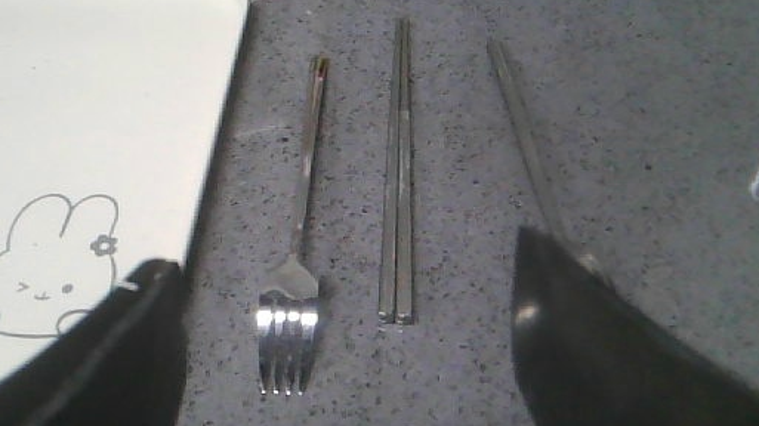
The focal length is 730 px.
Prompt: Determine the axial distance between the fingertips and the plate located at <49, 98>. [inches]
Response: 10.4 in

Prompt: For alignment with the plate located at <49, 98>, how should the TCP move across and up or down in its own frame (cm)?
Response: 15.8 cm left, 6.1 cm down

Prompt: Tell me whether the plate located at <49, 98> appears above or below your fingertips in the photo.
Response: above

